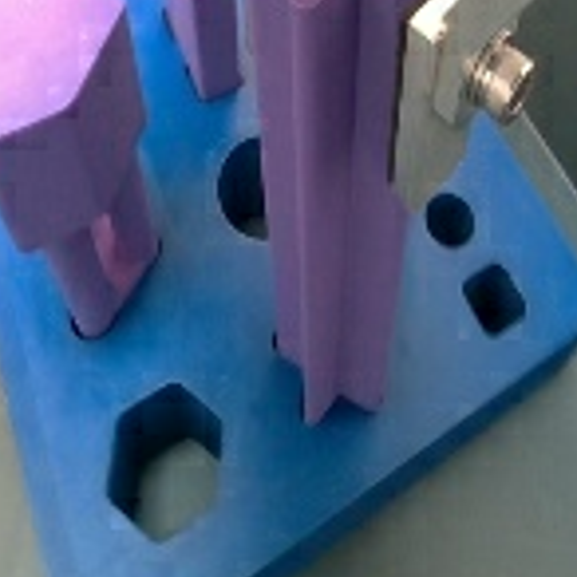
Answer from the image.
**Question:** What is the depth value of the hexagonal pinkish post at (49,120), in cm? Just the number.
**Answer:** 16.0

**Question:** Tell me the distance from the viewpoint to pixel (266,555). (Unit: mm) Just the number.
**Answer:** 220

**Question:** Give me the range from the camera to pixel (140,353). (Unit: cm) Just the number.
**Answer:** 24.6

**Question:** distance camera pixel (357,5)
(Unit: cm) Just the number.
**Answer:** 12.0

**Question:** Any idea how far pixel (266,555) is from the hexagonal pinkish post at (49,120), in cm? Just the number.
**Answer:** 13.0

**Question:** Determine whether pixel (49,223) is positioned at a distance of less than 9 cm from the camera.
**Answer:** no

